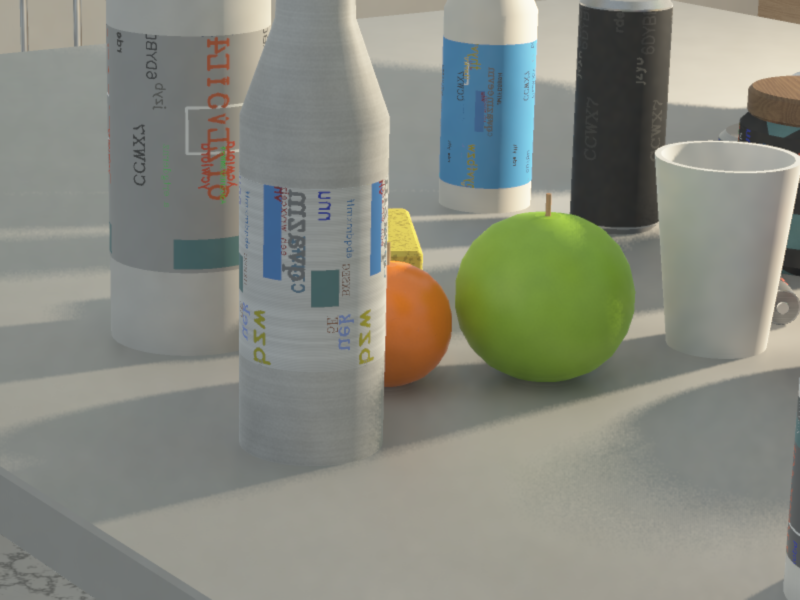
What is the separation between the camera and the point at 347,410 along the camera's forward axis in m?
0.870

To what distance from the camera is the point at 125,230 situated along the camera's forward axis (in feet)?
3.286

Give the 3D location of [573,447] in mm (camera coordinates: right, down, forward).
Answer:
(72, 62, 900)

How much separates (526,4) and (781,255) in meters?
0.304

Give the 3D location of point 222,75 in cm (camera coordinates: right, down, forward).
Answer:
(-8.0, -10.1, 97.4)

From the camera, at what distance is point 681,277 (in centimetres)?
101.5

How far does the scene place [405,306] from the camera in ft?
3.091

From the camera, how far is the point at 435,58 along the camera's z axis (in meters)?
1.779

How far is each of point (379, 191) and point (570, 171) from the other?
54.9 centimetres

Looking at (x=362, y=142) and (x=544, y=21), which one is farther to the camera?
(x=544, y=21)

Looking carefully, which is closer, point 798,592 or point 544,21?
point 798,592

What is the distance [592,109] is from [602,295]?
0.296m

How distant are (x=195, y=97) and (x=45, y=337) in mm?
145

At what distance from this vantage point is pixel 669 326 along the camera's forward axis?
103.3 cm

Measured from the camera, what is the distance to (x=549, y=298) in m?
0.940

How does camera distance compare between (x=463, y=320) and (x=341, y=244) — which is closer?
(x=341, y=244)

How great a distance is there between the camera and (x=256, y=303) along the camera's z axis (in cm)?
86.3

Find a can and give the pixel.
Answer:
[620,112]
